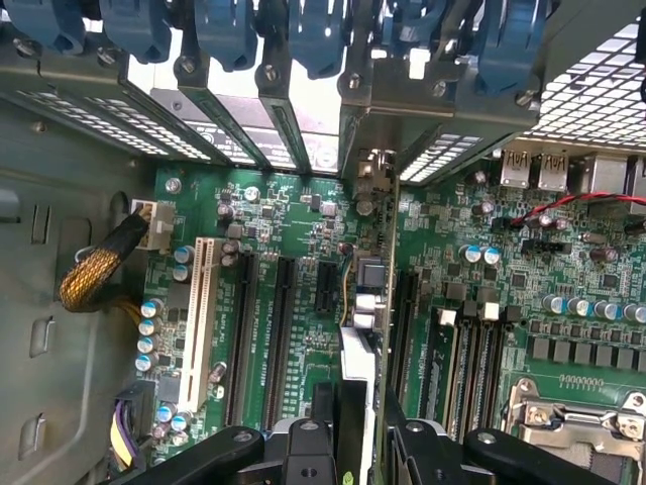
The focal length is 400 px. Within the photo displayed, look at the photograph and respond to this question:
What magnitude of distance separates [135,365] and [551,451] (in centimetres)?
21.7

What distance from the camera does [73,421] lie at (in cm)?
17.4

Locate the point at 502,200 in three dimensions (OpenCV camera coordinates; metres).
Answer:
(0.091, -0.024, 0.201)

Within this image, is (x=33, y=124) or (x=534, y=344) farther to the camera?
(x=534, y=344)

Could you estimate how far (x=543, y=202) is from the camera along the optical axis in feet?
0.655

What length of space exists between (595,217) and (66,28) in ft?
0.752

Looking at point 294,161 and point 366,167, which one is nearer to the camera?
point 366,167

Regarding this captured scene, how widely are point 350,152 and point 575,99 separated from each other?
0.244 feet

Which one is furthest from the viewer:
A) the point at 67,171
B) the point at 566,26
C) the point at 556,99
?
the point at 67,171

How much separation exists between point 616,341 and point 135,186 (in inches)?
10.13

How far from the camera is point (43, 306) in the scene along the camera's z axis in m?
0.149

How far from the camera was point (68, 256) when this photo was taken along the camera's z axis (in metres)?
0.159

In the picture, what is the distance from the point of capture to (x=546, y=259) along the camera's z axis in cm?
20.2

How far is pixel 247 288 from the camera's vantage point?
206 millimetres

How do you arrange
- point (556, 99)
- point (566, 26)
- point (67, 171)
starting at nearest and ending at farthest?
point (566, 26), point (556, 99), point (67, 171)

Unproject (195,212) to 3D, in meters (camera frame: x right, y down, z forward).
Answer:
(-0.066, -0.018, 0.206)

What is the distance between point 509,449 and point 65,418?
17.4 cm

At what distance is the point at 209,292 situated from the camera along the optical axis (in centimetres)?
19.7

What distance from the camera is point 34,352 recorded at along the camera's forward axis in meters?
0.147

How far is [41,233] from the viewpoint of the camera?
143 millimetres

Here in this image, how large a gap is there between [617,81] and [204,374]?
0.202 meters

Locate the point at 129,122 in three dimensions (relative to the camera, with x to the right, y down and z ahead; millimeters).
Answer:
(-66, -43, 136)

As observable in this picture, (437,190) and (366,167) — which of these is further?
(437,190)
